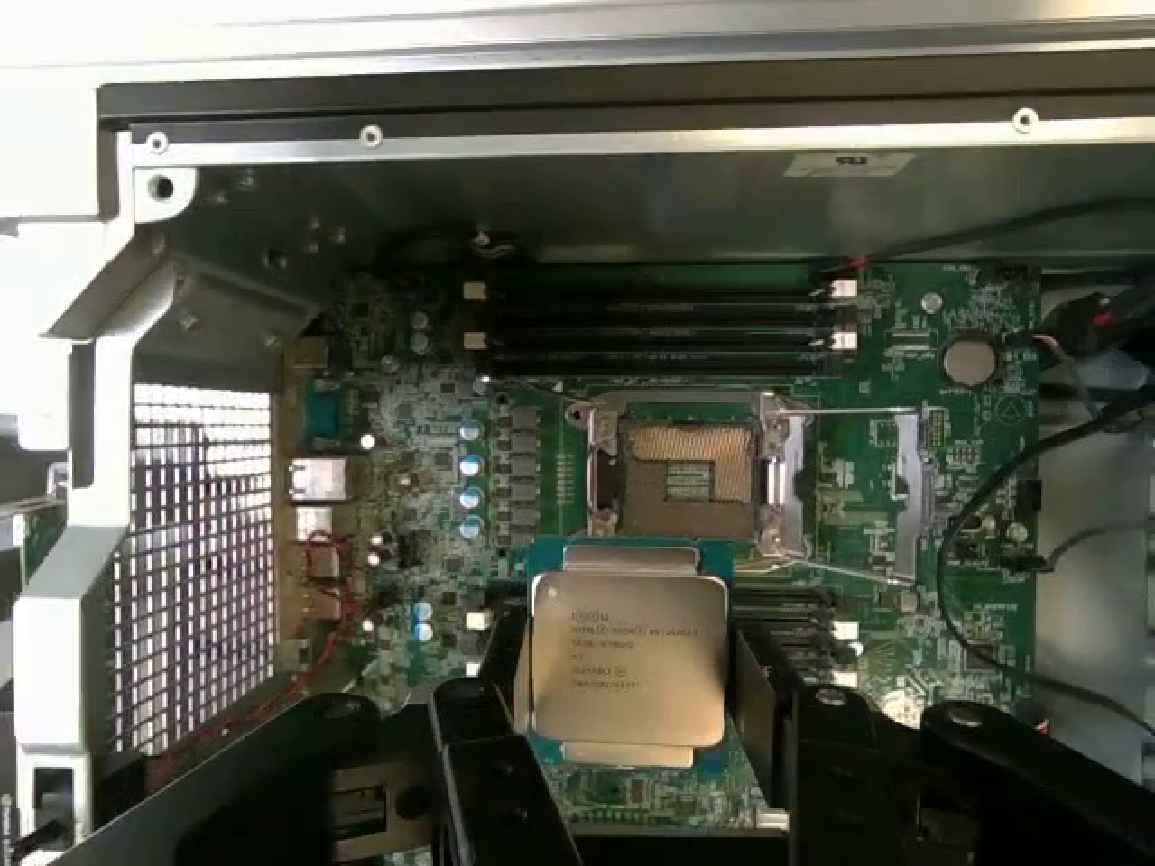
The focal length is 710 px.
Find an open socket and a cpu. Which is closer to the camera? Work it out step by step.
Open socket: at (690, 475), depth ~ 29.5 cm
Cpu: at (625, 663), depth ~ 14.2 cm
Compare the depths: 14.2 < 29.5
Closer to the camera: cpu
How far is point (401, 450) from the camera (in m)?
0.311
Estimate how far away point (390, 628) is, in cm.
31.2
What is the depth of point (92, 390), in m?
0.179
